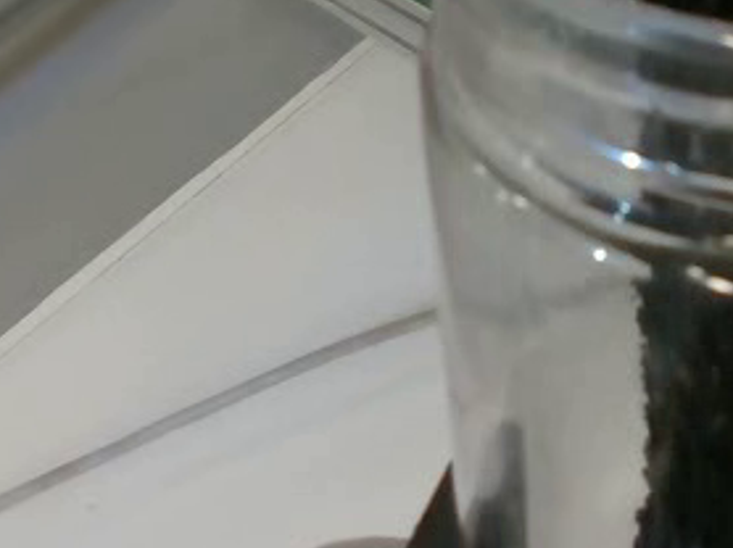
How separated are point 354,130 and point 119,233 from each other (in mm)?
145

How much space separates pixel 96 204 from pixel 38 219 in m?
0.04

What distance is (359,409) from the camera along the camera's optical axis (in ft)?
2.40

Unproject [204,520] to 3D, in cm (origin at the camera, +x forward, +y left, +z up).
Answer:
(72.9, 7.3, -11.2)

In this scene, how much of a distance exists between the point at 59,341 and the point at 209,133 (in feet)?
0.51

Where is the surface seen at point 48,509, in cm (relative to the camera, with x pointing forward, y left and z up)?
(77.5, 15.2, -11.3)

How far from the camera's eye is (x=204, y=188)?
0.89 metres

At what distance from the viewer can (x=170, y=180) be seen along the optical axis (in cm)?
90.9

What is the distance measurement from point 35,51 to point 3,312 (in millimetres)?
242

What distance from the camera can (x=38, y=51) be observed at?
1062mm

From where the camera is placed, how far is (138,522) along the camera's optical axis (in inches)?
29.32

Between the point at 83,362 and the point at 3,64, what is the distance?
0.31 meters

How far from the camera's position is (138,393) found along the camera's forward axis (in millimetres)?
801

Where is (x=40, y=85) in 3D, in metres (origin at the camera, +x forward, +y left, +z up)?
(1.036, 0.210, 0.122)

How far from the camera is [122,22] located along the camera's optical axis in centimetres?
104.9

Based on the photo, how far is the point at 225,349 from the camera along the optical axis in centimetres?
79.6

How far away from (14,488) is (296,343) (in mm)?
156

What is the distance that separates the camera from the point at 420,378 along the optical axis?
2.388ft
